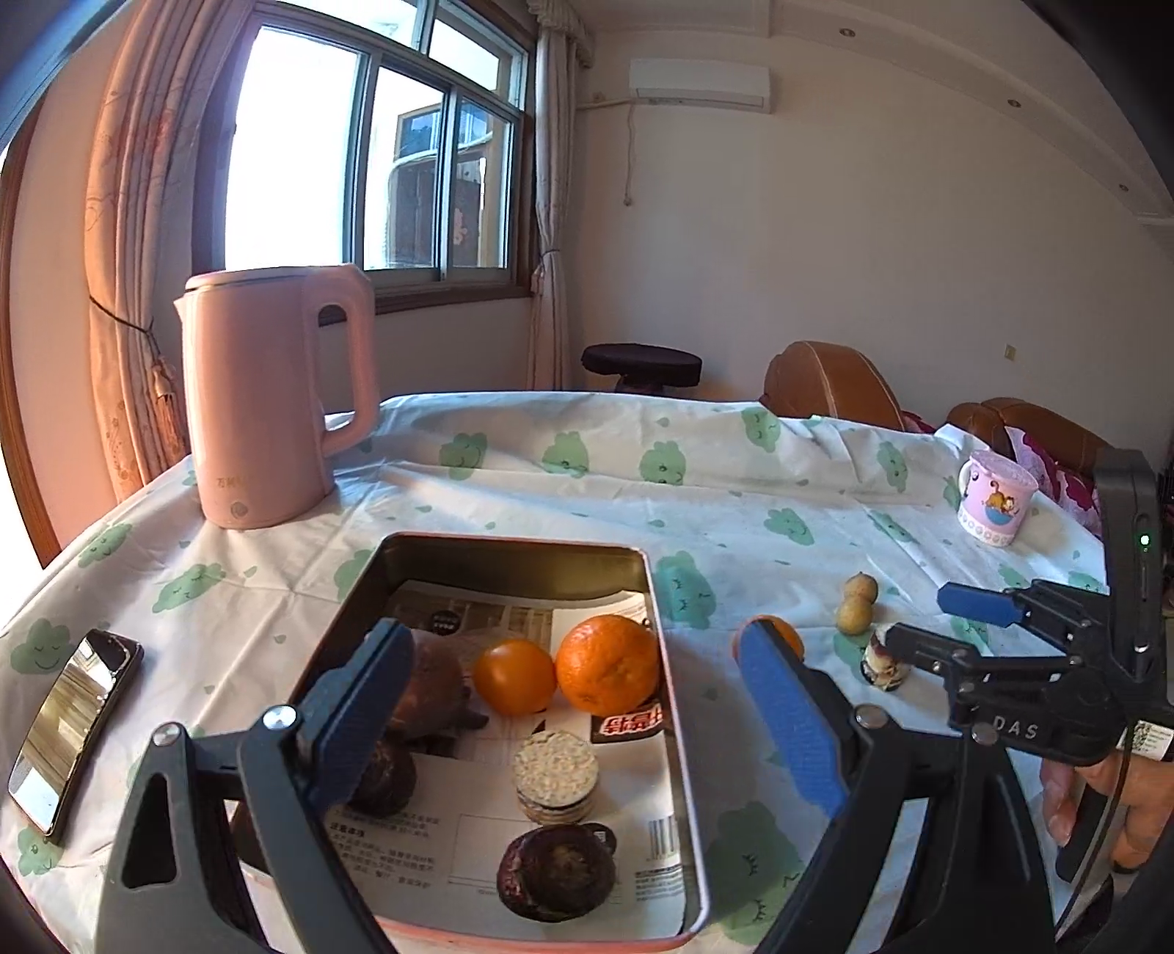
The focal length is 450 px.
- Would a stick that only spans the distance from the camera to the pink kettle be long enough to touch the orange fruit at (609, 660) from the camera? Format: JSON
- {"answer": "yes"}
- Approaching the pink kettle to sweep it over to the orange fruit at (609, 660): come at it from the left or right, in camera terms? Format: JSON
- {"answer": "left"}
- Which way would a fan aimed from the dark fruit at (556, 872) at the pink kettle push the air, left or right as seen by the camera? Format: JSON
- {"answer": "left"}
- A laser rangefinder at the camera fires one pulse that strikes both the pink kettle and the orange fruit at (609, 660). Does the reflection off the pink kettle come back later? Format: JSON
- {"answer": "yes"}
